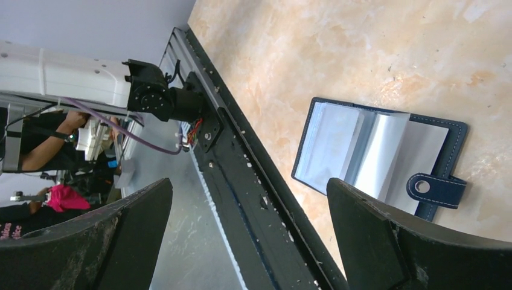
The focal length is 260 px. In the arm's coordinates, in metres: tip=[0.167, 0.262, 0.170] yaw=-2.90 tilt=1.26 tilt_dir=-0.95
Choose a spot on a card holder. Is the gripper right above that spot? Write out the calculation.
Card holder: pixel (447, 186)
Where the gripper would land: (374, 191)
Error right in the picture ≈ 0.064 m
Error up in the picture ≈ 0.001 m
Picture right, in the arm's axes = (cos(yaw), sin(yaw)) = (cos(-2.90), sin(-2.90)) = (-0.971, -0.239)
Picture up, in the arm's axes = (-sin(yaw), cos(yaw)) = (0.239, -0.971)
Move = error right * picture right + error up * picture up = 0.064 * (-0.971, -0.239) + 0.001 * (0.239, -0.971) = (-0.062, -0.016) m
New position = tip + move = (0.167, 0.262) + (-0.062, -0.016) = (0.105, 0.246) m
Distance to move = sqrt((-0.062)^2 + (-0.016)^2) = 0.064 m
Lined up (within 0.02 m)? 0.064 >= 0.02, so no
